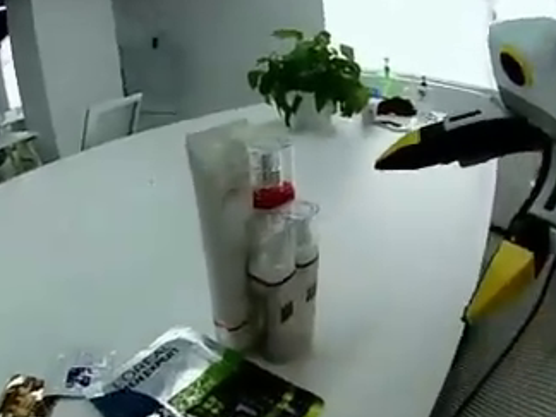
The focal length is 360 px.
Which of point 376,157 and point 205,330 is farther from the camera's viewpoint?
point 376,157

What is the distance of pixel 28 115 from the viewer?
2496mm

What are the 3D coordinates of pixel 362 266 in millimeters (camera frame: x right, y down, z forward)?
(101, 65, 417)

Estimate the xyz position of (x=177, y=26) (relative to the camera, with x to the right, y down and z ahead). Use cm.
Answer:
(-82.5, -172.5, 298.0)

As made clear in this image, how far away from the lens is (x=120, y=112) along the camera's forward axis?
1373 mm

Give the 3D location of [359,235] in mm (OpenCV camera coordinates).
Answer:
(112, 34, 487)

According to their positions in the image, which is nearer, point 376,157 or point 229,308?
point 229,308

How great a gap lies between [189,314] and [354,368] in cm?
16.6

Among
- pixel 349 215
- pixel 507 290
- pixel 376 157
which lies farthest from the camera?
pixel 376 157

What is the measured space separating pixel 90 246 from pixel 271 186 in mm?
331

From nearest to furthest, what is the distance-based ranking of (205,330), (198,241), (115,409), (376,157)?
(115,409), (205,330), (198,241), (376,157)

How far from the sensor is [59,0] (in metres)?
2.141

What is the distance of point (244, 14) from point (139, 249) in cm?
276.4

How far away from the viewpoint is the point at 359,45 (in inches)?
94.63

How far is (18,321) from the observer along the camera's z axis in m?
0.311

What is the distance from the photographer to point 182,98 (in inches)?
128.04

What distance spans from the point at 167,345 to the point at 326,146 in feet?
2.477

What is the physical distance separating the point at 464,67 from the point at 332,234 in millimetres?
2211

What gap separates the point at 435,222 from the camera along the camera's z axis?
1.750 feet

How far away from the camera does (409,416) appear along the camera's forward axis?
0.746 feet

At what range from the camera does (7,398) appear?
215 millimetres

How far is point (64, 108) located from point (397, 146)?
2.853m
